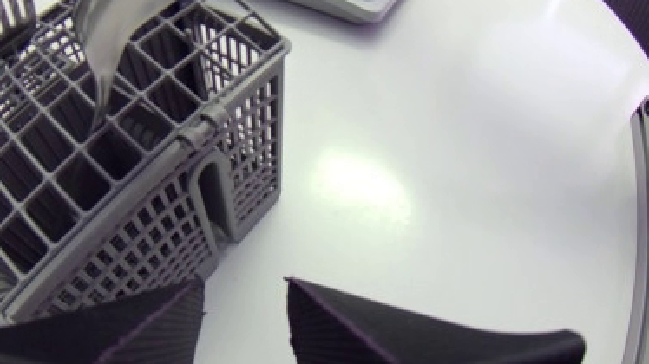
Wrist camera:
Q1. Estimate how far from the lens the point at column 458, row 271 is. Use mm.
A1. about 239 millimeters

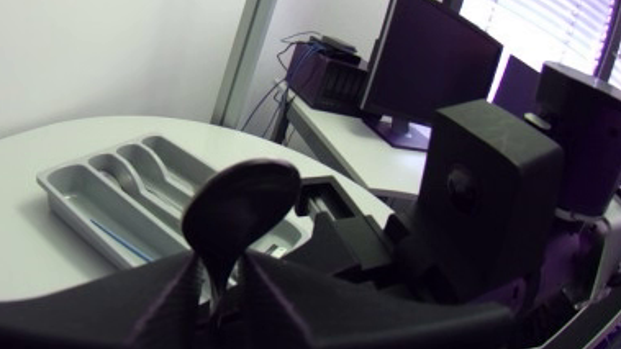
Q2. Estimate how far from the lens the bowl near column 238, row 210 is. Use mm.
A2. about 88 millimeters

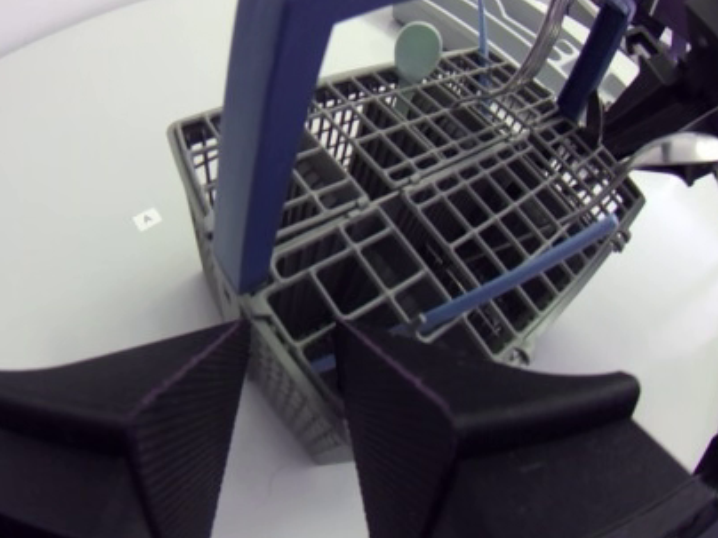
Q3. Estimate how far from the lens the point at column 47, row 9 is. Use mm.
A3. about 319 millimeters

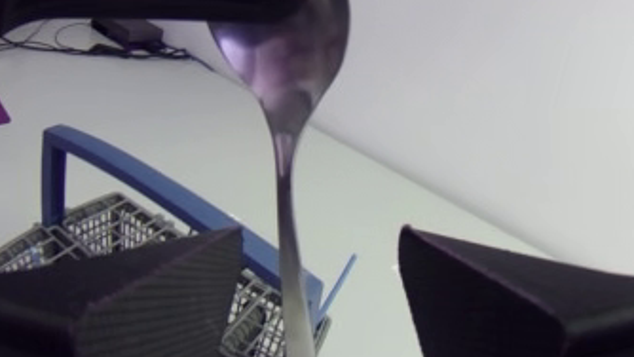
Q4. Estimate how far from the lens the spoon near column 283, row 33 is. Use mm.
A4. about 113 millimeters

